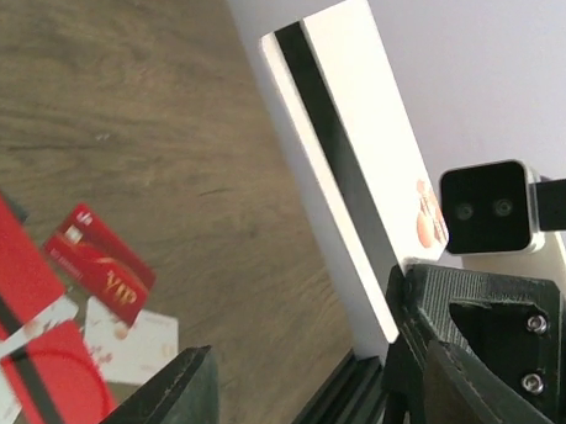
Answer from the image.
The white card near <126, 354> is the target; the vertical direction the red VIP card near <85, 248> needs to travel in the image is down.
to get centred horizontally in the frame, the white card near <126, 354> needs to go right.
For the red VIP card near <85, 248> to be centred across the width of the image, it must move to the right.
